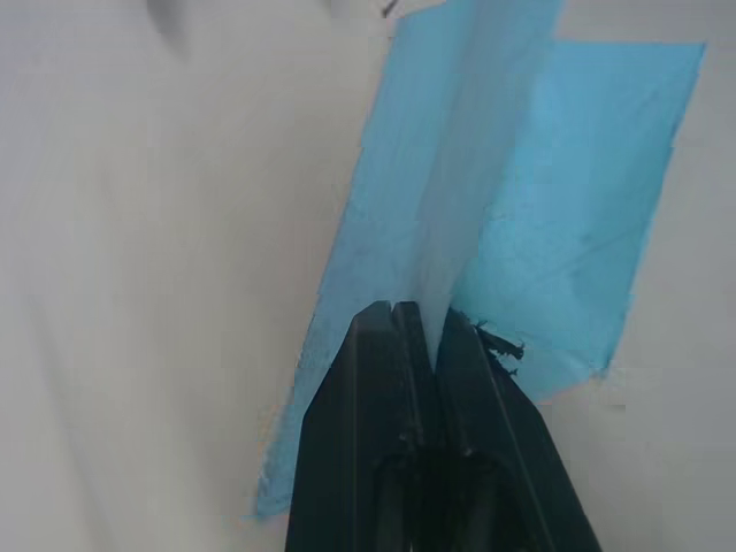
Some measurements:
In this image, the depth of point [360, 41] is roughly 13.9 cm.
Point [372, 207] lies at roughly 12.3 cm from the camera.
Measured from the camera, the closer of point [597, 370] and point [513, 391] is point [513, 391].
For point [535, 173] versus point [385, 192], closer to the camera is point [535, 173].
Along the camera's viewing axis, point [406, 273] is 11.2 cm out.
